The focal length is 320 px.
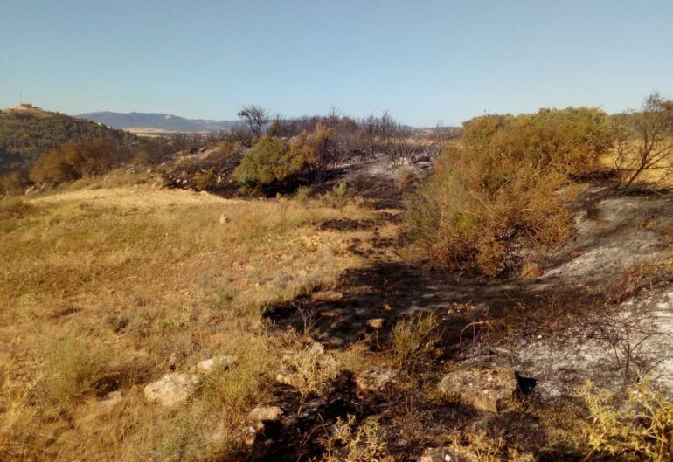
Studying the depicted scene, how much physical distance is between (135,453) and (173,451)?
44cm

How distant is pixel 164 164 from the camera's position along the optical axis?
997 inches

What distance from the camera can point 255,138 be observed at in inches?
1118

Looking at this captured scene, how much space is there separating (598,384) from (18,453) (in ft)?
16.5

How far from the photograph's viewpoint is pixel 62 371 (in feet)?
11.0

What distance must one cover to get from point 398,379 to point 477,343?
129 cm

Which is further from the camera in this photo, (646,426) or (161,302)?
(161,302)

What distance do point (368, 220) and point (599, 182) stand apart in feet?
21.7

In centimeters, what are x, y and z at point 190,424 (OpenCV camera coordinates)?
(-123, 164, 270)

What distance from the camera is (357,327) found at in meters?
5.00

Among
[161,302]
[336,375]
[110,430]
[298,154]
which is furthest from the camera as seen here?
[298,154]

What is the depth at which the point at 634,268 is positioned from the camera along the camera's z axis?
15.5 ft

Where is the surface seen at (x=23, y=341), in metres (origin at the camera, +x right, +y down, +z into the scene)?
(-4.37, 1.55, 4.46)

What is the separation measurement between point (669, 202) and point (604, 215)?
109 cm

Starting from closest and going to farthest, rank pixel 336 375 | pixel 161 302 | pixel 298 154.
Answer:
1. pixel 336 375
2. pixel 161 302
3. pixel 298 154

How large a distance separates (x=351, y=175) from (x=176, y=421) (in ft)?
58.0

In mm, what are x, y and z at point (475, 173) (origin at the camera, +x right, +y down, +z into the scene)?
(3893, -1611, 8945)

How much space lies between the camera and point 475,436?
2.45 meters

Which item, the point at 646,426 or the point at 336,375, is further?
the point at 336,375

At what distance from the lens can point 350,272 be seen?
24.1ft

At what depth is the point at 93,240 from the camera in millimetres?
8820

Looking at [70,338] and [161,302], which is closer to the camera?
[70,338]

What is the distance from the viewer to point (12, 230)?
999 centimetres
